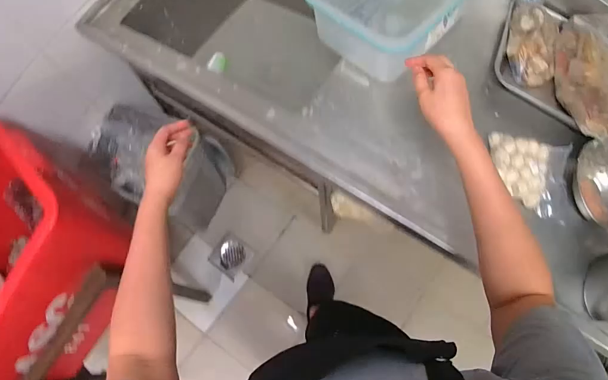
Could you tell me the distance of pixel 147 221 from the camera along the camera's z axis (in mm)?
452

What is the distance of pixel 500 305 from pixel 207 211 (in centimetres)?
124.0

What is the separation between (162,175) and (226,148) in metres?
0.954

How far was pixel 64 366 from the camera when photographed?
68.3 centimetres

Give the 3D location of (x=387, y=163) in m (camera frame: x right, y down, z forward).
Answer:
(0.150, -0.045, 0.647)

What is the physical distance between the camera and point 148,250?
432mm

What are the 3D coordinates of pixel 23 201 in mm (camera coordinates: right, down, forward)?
(-782, 56, 818)

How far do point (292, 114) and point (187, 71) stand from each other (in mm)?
267

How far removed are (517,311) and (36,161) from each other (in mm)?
862

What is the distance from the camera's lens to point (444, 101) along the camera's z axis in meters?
0.419

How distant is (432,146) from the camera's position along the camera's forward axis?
0.662 m

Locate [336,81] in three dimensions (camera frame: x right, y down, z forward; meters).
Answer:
(0.067, -0.213, 0.704)

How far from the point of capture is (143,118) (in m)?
1.210

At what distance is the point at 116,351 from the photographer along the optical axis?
0.339 m

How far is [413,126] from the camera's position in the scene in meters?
0.679

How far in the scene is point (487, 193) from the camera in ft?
1.270
